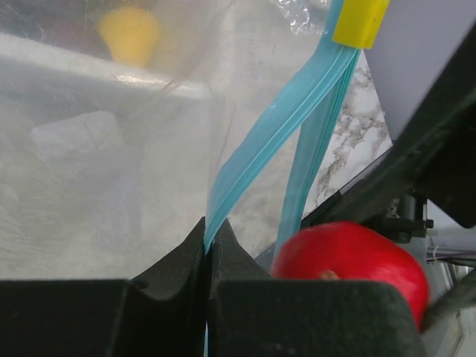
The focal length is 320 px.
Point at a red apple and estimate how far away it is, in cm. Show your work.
Location: (337, 251)
Opposite edges: (288, 241), (428, 288)
Size in the image = sqrt((428 - 288)^2 + (288 - 241)^2) = 148 px
Real size: about 6.0 cm
Depth = focal length * real size / size in the image = 320 * 6.0 / 148 = 13.0 cm
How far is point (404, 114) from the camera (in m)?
0.74
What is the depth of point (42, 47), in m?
0.19
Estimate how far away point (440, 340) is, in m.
0.80
